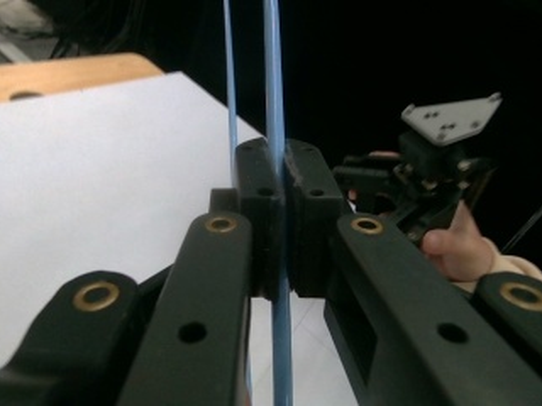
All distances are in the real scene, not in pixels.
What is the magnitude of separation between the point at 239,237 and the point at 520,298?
51mm

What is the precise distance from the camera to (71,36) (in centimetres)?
166.6

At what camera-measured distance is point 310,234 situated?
89mm

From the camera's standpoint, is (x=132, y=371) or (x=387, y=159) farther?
(x=387, y=159)

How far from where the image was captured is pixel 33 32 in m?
1.736

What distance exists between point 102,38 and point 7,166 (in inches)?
58.09

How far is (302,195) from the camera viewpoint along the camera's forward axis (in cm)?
8.8

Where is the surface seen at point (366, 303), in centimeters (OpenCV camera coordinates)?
(1.7, 1.8, 6.7)

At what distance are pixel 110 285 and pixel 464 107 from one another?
30.1 cm

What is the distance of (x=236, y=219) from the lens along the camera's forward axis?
8.2 cm

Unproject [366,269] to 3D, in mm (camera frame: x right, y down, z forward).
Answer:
(17, 12, 68)

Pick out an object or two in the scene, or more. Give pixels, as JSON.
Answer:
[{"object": "blue wire", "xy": [275, 102]}]

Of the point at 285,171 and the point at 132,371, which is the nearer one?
the point at 132,371

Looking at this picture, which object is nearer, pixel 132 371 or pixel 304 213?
pixel 132 371

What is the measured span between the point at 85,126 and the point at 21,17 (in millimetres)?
1921

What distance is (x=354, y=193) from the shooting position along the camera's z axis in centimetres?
36.1

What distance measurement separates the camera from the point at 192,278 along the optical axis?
0.063 m

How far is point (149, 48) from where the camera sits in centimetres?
154.6
